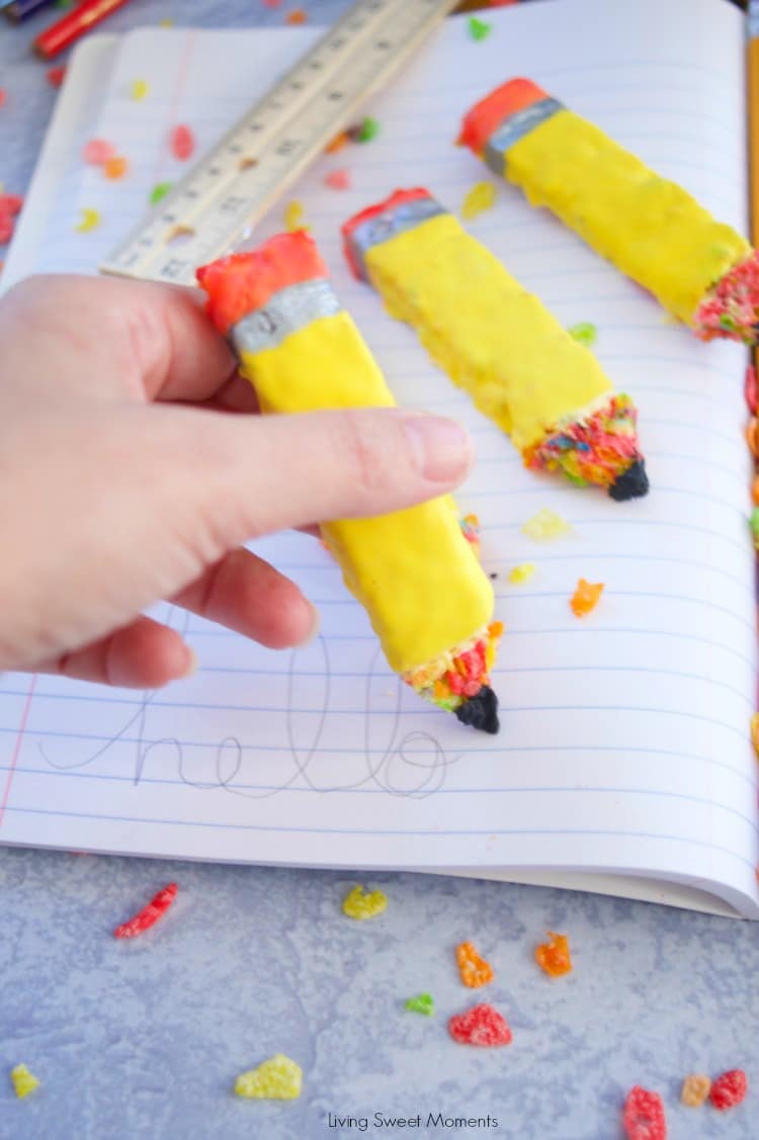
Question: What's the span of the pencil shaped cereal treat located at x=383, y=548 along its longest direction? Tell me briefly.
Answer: Best guess, 110 millimetres.

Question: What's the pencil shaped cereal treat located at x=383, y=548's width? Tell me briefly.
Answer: It measures about 26 millimetres.

